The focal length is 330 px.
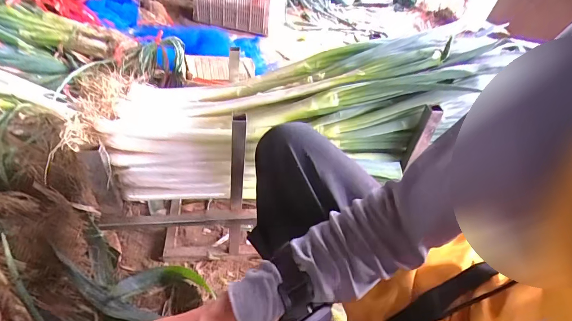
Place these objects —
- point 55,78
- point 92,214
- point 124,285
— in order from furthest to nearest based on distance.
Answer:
point 55,78 → point 92,214 → point 124,285

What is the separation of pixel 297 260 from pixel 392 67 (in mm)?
463

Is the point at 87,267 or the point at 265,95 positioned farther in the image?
the point at 87,267

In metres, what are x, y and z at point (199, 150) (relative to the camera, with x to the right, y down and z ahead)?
(-0.168, -0.020, 0.650)

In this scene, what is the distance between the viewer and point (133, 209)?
92.7 centimetres

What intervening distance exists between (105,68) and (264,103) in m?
0.790

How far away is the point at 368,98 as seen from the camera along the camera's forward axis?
2.079ft

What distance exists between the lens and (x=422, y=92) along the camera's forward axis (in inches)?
24.58

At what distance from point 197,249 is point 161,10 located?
151.5 centimetres

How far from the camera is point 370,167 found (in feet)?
2.155

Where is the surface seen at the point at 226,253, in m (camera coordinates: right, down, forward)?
(-0.152, 0.239, 0.854)

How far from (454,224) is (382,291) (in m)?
0.134

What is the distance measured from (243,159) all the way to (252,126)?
72 mm

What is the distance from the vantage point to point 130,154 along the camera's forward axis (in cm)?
64.3

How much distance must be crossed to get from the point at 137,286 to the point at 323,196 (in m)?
0.539

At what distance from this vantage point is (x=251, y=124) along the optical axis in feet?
2.157

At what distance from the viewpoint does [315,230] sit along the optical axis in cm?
38.4

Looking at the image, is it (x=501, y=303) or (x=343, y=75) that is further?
(x=343, y=75)

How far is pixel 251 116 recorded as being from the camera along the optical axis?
66.8 centimetres

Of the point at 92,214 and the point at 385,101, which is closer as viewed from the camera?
the point at 385,101

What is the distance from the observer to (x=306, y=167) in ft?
1.598

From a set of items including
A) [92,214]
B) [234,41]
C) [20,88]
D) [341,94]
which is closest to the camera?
[341,94]

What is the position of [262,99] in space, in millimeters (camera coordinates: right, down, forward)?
(-49, -124, 681)
